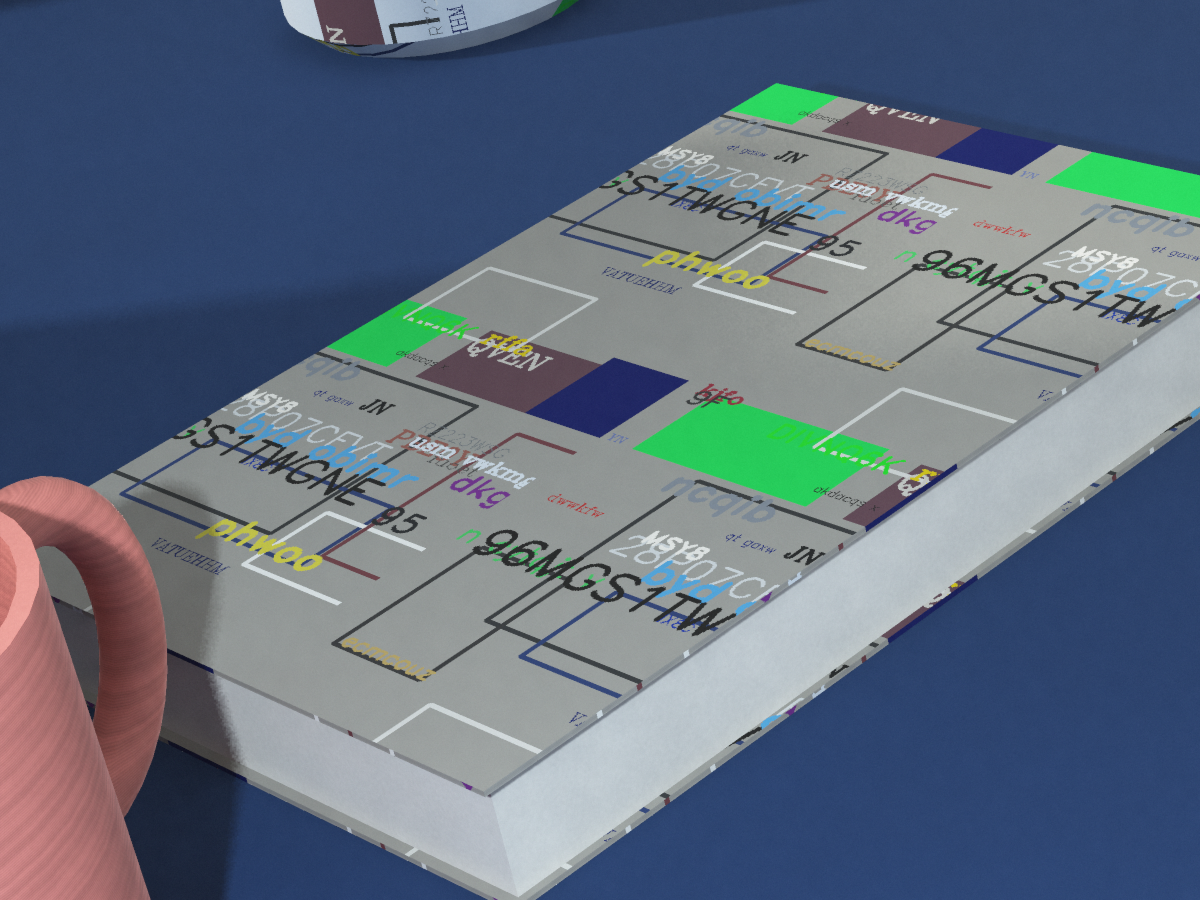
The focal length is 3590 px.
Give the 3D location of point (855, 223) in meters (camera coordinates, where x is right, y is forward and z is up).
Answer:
(0.045, 0.639, 0.040)

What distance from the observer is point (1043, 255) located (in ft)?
2.009

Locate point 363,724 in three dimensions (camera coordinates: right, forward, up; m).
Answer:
(-0.035, 0.526, -0.040)

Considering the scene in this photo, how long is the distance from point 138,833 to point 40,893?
100mm

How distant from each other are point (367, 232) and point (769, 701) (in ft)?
0.722

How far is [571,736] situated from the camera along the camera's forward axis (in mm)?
513

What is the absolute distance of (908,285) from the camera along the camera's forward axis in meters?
0.613

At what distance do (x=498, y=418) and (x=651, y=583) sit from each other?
0.068 m

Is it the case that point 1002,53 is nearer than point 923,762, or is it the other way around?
point 923,762

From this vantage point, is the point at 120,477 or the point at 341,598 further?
the point at 120,477

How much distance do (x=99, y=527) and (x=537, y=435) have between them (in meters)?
0.100

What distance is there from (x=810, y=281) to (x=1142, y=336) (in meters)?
0.067

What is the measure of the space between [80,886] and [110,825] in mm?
13

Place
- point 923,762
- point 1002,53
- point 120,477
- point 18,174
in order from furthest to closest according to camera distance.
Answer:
point 18,174
point 1002,53
point 120,477
point 923,762

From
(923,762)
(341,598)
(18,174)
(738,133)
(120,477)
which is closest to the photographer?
(923,762)

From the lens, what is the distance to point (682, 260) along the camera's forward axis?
25.21 inches

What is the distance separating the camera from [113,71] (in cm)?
84.4

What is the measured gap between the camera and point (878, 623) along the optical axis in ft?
1.821

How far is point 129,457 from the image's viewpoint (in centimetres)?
66.6

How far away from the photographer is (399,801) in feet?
1.734

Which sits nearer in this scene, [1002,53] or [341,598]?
[341,598]

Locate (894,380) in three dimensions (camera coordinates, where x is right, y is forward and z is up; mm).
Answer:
(48, 584, 11)

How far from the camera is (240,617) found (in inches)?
22.09
